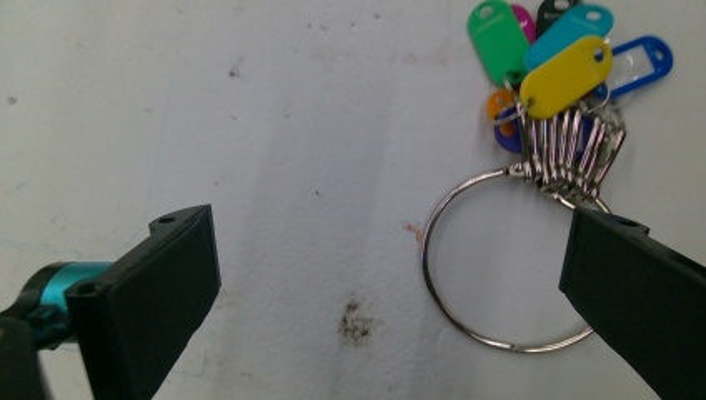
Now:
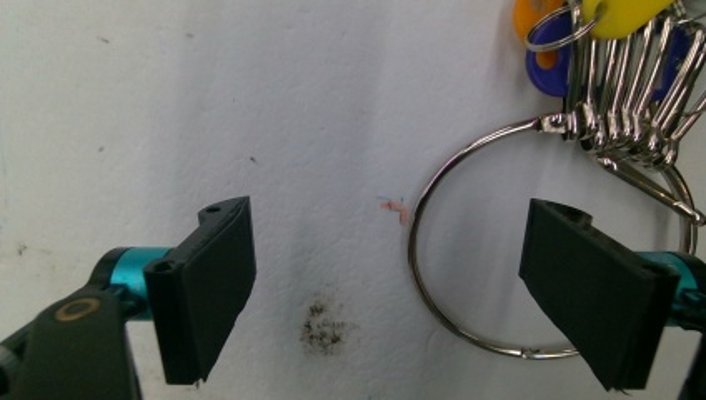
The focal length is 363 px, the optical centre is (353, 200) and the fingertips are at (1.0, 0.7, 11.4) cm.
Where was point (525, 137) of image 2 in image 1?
[501, 181]
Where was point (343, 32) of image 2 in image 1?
[382, 116]
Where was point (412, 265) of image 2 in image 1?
[425, 273]
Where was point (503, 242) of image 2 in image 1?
[492, 256]
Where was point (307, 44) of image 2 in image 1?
[359, 123]
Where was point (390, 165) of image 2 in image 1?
[410, 199]
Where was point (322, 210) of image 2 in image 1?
[361, 230]
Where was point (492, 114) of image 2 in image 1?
[479, 166]
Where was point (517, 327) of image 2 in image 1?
[507, 327]
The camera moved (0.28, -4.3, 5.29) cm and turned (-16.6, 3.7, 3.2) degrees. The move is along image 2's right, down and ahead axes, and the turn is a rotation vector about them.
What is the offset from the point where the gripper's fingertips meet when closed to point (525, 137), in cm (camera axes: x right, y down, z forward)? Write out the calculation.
Same point in image 1: (501, 181)
Lens distortion: small
Without the rotation = (501, 181) rotated by (16.6, -3.7, -3.2) degrees = (478, 64)
Disparity in y = 64 - 137 = -73 px
Pixels from centre = 64 - 200 = -136 px
Depth = (focal length * move down - pixels from centre * move ahead) / disparity = (363 * (-4.3) - (-136) * 5.29) / (-73) = (-1560.9 - (-719.44)) / (-73) = -841.46 / (-73) = 11.5 cm
Right of the camera = (x - centre x) * depth / focal length = (525 - 353) * 11.5 / 363 = 5.4 cm
Down from the camera = (y - centre y) * depth / focal length = (137 - 200) * 11.5 / 363 = -2.0 cm
From the fingertips = (right, down, depth) - fingertips = (5.4, -2.0, 11.5) - (1.0, 0.7, 11.4) = (4.4, -2.7, 0.1) cm
Between the fingers? no
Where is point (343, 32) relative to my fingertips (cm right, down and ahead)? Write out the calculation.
Same point in image 1: (382, 116)
Lens distortion: small
Without the rotation = (382, 116) rotated by (16.6, -3.7, -3.2) degrees = (352, -7)
Disparity in y = -7 - 32 = -39 px
Pixels from centre = -7 - 200 = -207 px
Depth = (focal length * move down - pixels from centre * move ahead) / disparity = (363 * (-4.3) - (-207) * 5.29) / (-39) = (-1560.9 - (-1095.03)) / (-39) = -465.87 / (-39) = 11.9 cm
Right of the camera = (x - centre x) * depth / focal length = (343 - 353) * 11.9 / 363 = -0.3 cm
Down from the camera = (y - centre y) * depth / focal length = (32 - 200) * 11.9 / 363 = -5.5 cm
From the fingertips = (right, down, depth) - fingertips = (-0.3, -5.5, 11.9) - (1.0, 0.7, 11.4) = (-1.3, -6.2, 0.5) cm
Between the fingers? no
